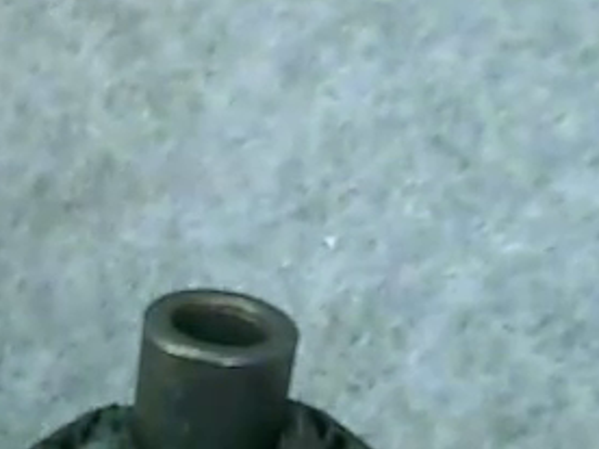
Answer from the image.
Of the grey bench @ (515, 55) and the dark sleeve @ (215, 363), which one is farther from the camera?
the grey bench

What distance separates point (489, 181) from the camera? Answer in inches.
6.0 in

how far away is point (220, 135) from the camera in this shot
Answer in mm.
165 mm

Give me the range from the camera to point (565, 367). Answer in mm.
146 mm

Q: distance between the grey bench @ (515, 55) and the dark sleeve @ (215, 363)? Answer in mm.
74 mm

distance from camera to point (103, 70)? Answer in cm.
17.3 cm

